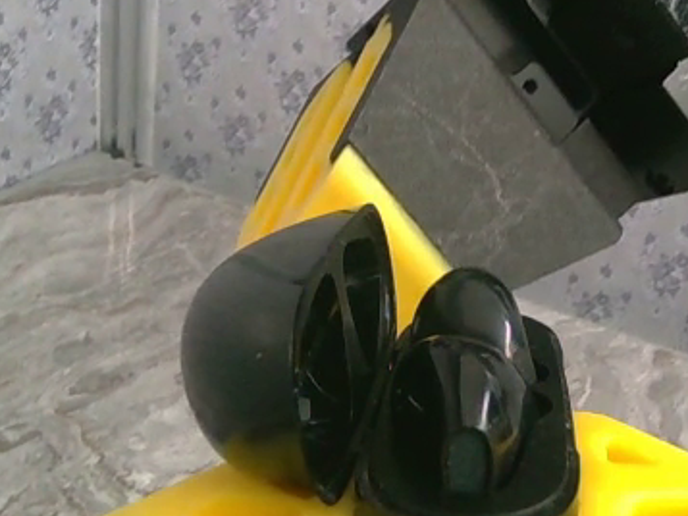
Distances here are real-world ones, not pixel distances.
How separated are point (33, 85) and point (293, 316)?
2.482ft

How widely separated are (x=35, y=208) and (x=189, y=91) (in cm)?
20.9

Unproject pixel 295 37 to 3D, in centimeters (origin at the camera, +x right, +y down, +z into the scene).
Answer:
(-4.7, -21.7, 74.1)

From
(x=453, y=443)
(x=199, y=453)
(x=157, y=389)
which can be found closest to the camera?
(x=453, y=443)

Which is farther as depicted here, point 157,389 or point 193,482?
point 157,389

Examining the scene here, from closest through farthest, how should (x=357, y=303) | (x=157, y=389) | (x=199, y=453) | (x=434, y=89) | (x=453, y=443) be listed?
(x=453, y=443) → (x=357, y=303) → (x=434, y=89) → (x=199, y=453) → (x=157, y=389)

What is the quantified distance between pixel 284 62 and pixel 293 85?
0.98 inches

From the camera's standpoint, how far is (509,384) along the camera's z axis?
0.070 meters

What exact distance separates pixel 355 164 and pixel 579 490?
6.7 cm

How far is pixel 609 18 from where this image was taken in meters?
0.131

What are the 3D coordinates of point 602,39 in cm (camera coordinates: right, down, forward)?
(4.9, -4.1, 13.5)

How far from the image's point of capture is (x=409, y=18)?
0.128 meters

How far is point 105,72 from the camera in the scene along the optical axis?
0.819 meters

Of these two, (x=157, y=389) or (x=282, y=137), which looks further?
(x=282, y=137)

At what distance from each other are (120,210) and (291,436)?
68.1cm

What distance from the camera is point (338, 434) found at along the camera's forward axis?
7.3cm

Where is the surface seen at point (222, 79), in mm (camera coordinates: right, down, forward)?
(-125, -186, 798)

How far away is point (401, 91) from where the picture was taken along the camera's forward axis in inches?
4.94

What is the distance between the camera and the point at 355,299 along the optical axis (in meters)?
0.088

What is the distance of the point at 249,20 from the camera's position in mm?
755

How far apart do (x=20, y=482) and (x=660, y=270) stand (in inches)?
20.94

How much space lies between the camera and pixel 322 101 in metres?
0.161

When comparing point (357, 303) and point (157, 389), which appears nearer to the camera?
point (357, 303)
